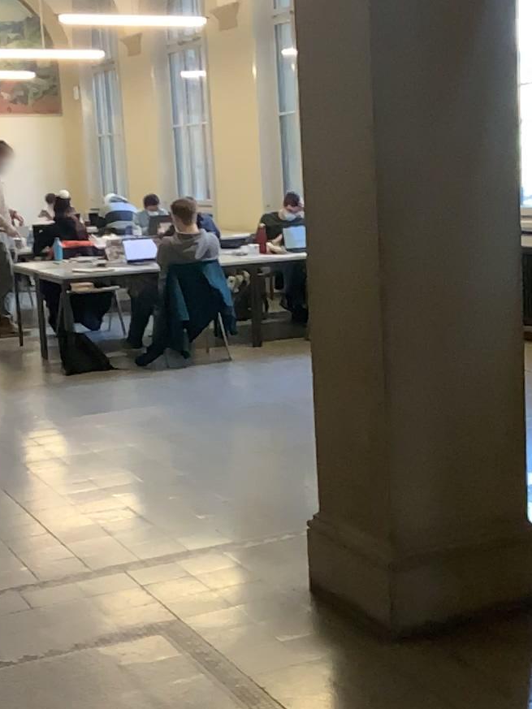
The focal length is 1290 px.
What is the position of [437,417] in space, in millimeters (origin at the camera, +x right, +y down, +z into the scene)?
(554, 201, 4152)

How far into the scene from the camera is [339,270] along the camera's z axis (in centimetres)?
414

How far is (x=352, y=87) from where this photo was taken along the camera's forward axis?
3.95 metres

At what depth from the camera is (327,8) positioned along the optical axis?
395 cm

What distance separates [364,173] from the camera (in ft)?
13.3

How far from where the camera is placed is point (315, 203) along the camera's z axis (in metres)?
4.12

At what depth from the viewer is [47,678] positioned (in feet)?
13.1

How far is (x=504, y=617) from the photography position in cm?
423

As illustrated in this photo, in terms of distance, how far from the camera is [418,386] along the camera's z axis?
414cm

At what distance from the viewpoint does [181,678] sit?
393cm
